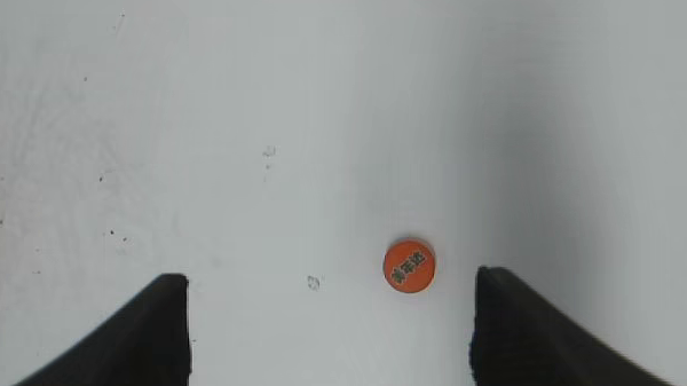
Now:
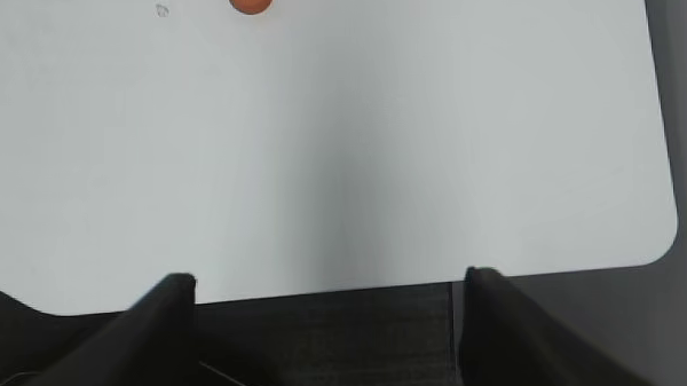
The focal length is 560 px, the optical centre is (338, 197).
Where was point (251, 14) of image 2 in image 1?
[410, 295]
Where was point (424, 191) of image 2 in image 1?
out of view
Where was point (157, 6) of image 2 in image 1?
[309, 278]
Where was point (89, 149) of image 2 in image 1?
out of view
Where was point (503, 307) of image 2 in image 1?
on the gripper
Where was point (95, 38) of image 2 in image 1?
[246, 314]
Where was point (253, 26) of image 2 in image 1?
[412, 308]
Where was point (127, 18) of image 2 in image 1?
[278, 294]
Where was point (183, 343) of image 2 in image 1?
on the gripper
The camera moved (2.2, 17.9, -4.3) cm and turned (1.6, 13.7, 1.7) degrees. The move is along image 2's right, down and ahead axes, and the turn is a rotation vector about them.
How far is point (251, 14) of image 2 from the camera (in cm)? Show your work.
In image 1: (410, 295)
Lens distortion: small
Corrected for the turn = (410, 295) rotated by (-1.6, -13.7, -1.7) degrees = (279, 311)
Parallax in y = 311 - 14 = 297 px
Pixels from centre = 311 - 197 = 114 px
Depth = (focal length * move down - pixels from centre * move ahead) / parallax = (560 * 17.9 - 114 * (-4.3)) / 297 = (10024 - (-490.2)) / 297 = 10514.2 / 297 = 35.4 cm
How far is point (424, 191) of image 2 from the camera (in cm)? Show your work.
In image 1: out of view, so can't triangulate
Depth ~ 35.2 cm
